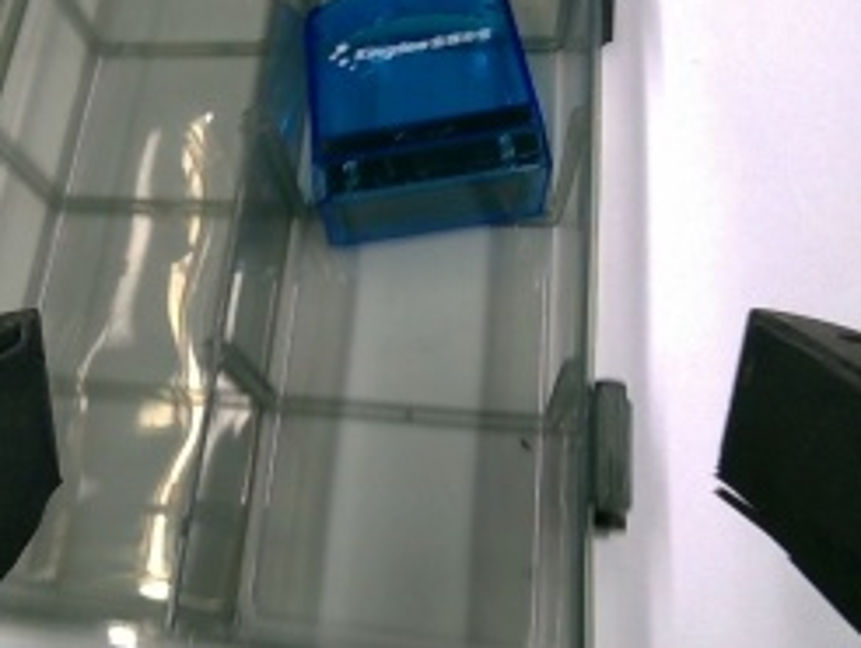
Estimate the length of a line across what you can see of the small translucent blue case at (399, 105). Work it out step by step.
True size ≈ 4.9 cm
Edge pixels: (307, 119), (533, 87)
Apparent size = √((533 − 307)² + (119 − 87)²) = 228 px
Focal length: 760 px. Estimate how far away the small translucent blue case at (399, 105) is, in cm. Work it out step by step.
Distance from the camera = focal length × true size ÷ apparent size = 760 × 4.9 ÷ 228 = 16.3 cm
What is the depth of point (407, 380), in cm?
17.1
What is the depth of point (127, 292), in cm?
18.9
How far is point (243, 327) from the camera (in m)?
0.18
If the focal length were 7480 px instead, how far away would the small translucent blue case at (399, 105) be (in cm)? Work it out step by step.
Distance from the camera = focal length × true size ÷ apparent size = 7480 × 4.9 ÷ 228 = 160.8 cm
